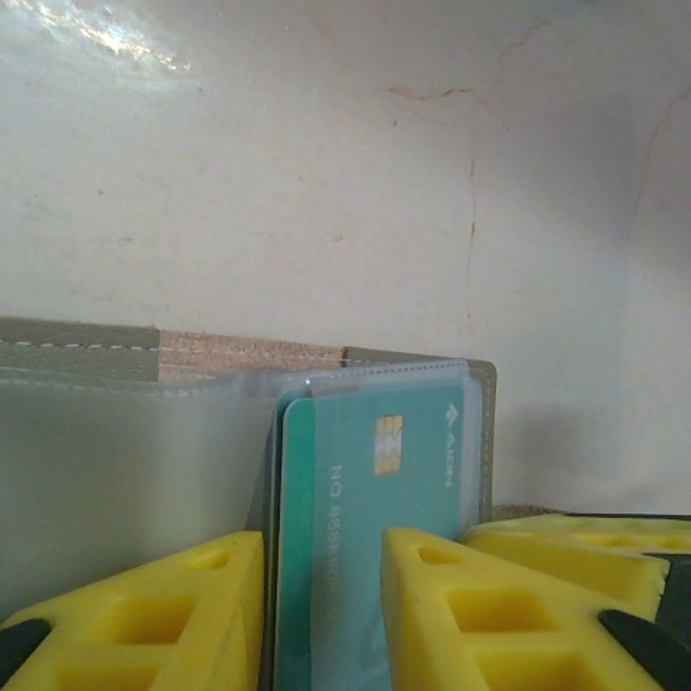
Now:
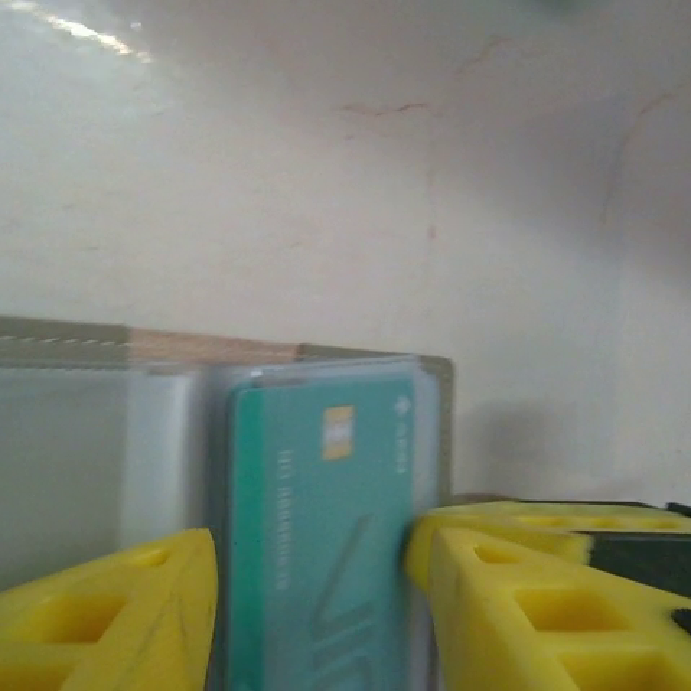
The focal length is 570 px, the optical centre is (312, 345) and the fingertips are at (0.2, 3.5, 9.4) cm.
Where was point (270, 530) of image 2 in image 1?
[320, 553]
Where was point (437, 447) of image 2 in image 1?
[480, 458]
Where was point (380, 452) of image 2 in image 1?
[429, 464]
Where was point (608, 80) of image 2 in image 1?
[637, 70]
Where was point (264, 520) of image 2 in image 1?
[315, 537]
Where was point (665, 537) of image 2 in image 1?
out of view
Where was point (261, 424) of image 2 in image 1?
[314, 436]
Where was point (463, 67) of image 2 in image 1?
[506, 50]
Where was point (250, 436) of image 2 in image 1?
[302, 450]
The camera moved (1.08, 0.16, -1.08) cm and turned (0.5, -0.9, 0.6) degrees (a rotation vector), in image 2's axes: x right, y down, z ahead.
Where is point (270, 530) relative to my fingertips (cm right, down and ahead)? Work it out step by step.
Same point in image 1: (320, 553)
Lens distortion: small
Without the rotation = (320, 553) rotated by (-0.5, 0.9, -0.6) degrees = (331, 559)
Shift in x = 331 − 270 = 61 px
Pixels from centre = 331 − 312 = 19 px
Depth = (focal length × move right − pixels from centre × move ahead) / shift = (570 × 1.08 − 19 × (-1.08)) / 61 = (615.6 − (-20.52)) / 61 = 636.12 / 61 = 10.4 cm
Right of the camera = (x − centre x) × depth / focal length = (270 − 312) × 10.4 / 570 = -0.8 cm
Down from the camera = (y − centre y) × depth / focal length = (530 − 345) × 10.4 / 570 = 3.4 cm
Offset = (right, down, depth) − fingertips = (-0.8, 3.4, 10.4) − (0.2, 3.5, 9.4) = (-1.0, -0.1, 1.0) cm
Is that point where the fingertips would close? maybe
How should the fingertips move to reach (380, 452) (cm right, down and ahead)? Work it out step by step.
Same point in image 1: (429, 464)
Lens distortion: small
Without the rotation = (429, 464) rotated by (-0.5, 0.9, -0.6) degrees = (440, 468)
Shift in x = 440 − 380 = 60 px
Pixels from centre = 440 − 312 = 128 px
Depth = (focal length × move right − pixels from centre × move ahead) / shift = (570 × 1.08 − 128 × (-1.08)) / 60 = (615.6 − (-138.24)) / 60 = 753.84 / 60 = 12.6 cm
Right of the camera = (x − centre x) × depth / focal length = (380 − 312) × 12.6 / 570 = 1.5 cm
Down from the camera = (y − centre y) × depth / focal length = (452 − 345) × 12.6 / 570 = 2.4 cm
Offset = (right, down, depth) − fingertips = (1.5, 2.4, 12.6) − (0.2, 3.5, 9.4) = (1.3, -1.1, 3.2) cm
Is that point where the fingertips would close? no
